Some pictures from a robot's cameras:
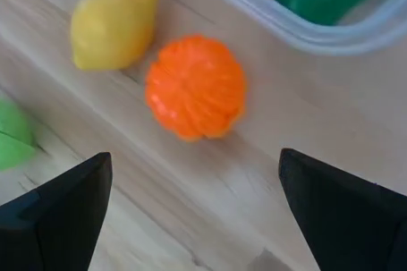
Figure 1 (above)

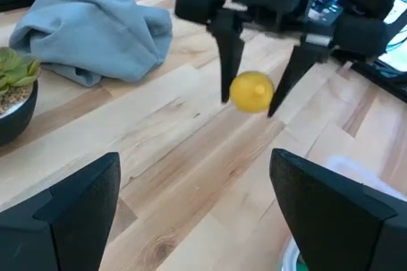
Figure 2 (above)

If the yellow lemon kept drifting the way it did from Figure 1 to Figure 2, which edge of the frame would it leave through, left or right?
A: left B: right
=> B
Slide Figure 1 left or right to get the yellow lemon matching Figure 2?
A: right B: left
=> A
